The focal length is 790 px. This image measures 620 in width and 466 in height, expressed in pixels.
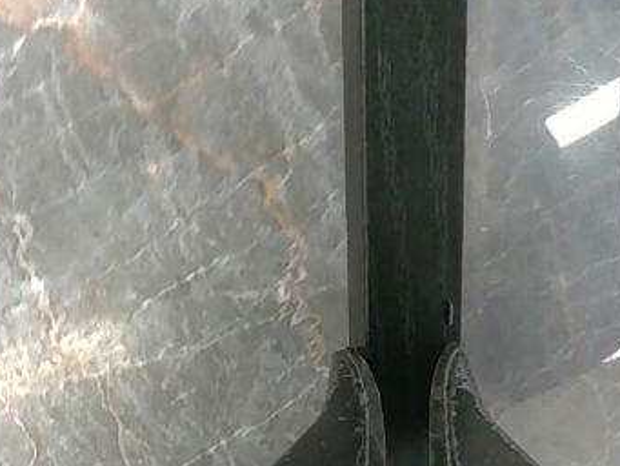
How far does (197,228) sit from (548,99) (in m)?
0.091

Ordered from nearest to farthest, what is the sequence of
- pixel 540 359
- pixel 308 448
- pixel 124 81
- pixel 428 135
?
pixel 308 448 → pixel 428 135 → pixel 124 81 → pixel 540 359

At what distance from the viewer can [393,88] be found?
0.130 meters

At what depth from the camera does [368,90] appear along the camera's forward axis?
12.9cm

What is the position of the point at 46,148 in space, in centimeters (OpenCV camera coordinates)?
(-5.5, -1.8, 17.8)

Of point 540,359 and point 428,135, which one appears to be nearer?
point 428,135

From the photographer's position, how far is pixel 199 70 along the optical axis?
181 mm

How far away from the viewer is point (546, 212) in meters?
0.196

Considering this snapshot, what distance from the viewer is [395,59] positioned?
5.08 inches

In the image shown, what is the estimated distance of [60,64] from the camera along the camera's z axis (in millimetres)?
177

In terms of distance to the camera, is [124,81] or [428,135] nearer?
[428,135]

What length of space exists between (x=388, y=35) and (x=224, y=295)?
81 millimetres

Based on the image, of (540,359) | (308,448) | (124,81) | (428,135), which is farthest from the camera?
(540,359)

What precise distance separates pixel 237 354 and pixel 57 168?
0.057 m

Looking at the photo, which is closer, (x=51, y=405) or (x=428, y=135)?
(x=428, y=135)

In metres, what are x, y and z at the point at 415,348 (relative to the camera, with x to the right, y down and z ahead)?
(0.019, 0.020, 0.136)

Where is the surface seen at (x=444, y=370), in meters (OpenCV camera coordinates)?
(0.022, 0.022, 0.125)

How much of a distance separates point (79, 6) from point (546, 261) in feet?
0.405

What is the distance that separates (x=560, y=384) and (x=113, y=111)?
12.9 cm

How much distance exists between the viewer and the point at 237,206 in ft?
0.607

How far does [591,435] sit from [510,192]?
0.072 m

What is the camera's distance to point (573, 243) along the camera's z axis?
198mm

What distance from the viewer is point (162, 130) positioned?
181 mm
